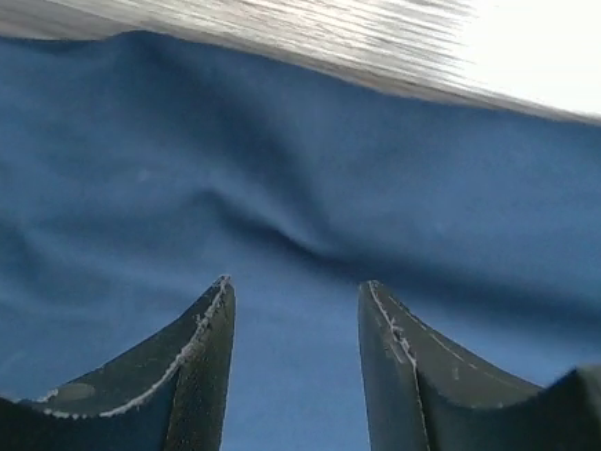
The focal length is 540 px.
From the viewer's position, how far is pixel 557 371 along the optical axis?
0.234 meters

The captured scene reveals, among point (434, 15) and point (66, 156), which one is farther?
point (66, 156)

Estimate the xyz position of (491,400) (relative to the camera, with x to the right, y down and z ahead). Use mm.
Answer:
(24, 22, 67)

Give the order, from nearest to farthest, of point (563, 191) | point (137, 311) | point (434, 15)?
point (434, 15) < point (563, 191) < point (137, 311)

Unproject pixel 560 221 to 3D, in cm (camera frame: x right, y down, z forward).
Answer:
(9.6, -0.2, 19.7)

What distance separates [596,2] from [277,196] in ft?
0.397

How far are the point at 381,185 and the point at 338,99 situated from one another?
0.035 meters

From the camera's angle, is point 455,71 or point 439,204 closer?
point 455,71

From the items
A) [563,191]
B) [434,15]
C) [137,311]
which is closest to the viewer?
[434,15]

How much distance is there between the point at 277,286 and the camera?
223 mm

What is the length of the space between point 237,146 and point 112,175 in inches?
1.96

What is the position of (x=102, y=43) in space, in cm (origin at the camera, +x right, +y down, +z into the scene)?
(-6.5, -6.0, 17.9)

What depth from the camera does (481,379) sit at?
7.9 cm

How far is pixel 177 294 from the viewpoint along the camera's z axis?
9.04 inches

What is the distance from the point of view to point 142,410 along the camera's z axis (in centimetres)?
6.2

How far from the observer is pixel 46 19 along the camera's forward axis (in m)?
0.177

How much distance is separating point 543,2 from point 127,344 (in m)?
0.212

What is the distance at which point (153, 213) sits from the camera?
21.0cm

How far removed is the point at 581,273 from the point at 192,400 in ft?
0.577

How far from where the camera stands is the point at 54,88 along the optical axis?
188 mm

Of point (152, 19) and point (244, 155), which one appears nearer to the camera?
point (152, 19)

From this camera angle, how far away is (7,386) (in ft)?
0.876

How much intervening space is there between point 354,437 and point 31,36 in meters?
0.221
